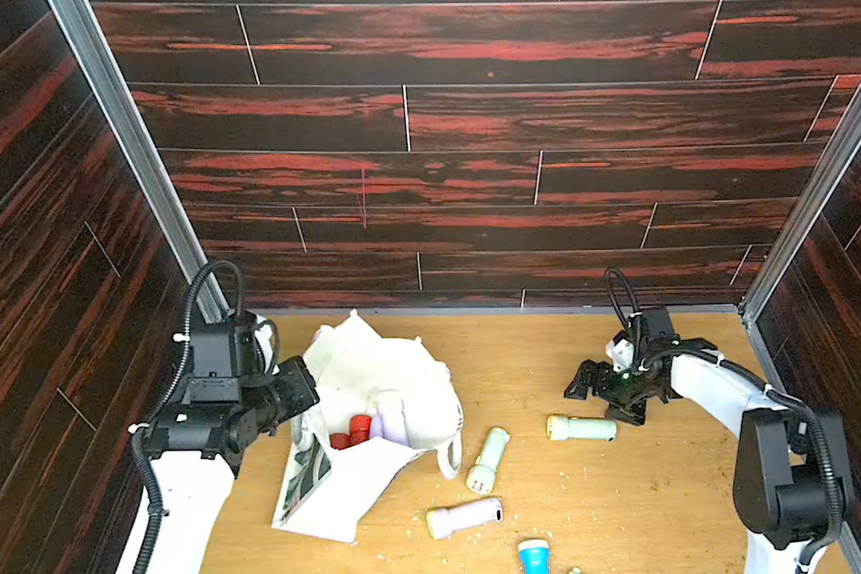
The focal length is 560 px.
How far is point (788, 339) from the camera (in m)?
1.132
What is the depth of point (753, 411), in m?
0.563
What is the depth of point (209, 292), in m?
1.184
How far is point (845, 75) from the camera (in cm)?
86.7
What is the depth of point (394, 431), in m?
0.925
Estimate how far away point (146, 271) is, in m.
0.982
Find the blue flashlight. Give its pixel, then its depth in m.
(536, 562), 0.846 m
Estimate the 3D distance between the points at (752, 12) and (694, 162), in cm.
23.5
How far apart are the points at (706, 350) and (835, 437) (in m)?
0.203
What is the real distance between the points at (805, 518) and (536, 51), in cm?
70.8
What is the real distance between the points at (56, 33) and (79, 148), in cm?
15.0
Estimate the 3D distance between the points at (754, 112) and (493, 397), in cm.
64.9
